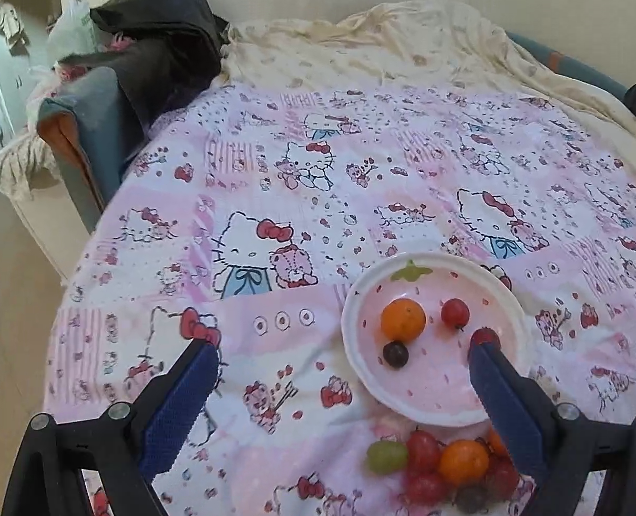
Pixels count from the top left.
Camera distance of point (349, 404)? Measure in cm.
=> 24.7 centimetres
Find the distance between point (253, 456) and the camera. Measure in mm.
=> 214 millimetres
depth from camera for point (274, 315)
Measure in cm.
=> 30.3 centimetres
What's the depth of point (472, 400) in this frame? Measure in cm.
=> 25.2 centimetres
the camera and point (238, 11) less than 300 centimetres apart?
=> yes
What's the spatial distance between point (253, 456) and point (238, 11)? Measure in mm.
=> 1584 millimetres
